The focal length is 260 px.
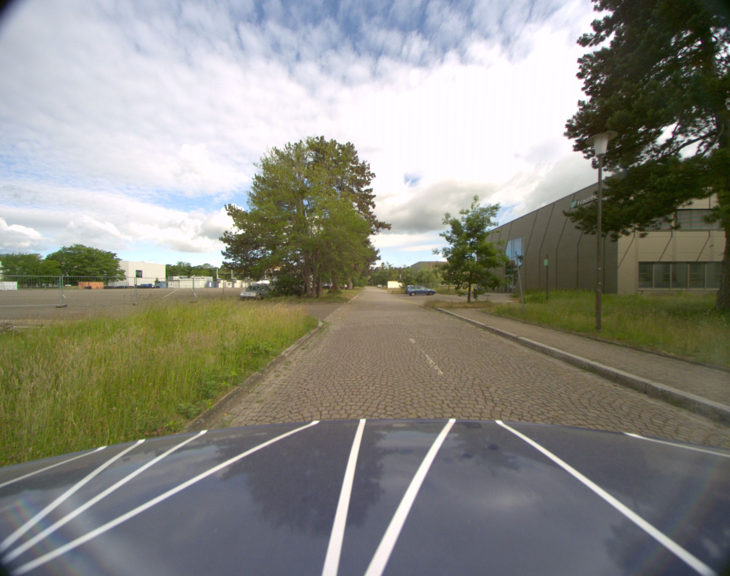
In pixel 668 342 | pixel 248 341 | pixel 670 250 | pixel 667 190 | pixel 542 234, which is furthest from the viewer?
pixel 542 234

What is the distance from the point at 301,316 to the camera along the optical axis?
9398 millimetres

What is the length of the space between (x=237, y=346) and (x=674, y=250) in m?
30.6

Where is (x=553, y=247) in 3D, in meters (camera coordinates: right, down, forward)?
(19.71, -4.24, 27.90)

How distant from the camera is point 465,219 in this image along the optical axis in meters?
18.8

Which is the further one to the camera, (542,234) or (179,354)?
(542,234)

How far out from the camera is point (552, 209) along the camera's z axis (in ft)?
92.6

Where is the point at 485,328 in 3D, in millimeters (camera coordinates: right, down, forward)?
(4486, 1507, 9922)

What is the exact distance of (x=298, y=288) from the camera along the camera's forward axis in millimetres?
24121

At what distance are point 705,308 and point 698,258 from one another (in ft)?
45.4

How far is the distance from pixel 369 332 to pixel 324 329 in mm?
2059

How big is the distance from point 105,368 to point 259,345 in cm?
287

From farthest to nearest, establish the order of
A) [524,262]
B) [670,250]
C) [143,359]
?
[524,262]
[670,250]
[143,359]

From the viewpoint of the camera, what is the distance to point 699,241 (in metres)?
20.5

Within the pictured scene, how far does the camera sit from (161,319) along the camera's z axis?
656 centimetres

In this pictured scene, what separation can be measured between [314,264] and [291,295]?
4.07 m

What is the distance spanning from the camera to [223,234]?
27.2 m

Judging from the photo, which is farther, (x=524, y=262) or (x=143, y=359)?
(x=524, y=262)

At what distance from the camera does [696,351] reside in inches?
213

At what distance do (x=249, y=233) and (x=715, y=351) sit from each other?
87.3 ft

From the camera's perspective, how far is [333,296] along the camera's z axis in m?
26.6

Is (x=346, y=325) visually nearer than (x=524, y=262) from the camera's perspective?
Yes

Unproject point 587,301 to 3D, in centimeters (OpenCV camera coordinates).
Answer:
(1462, 90, 1752)
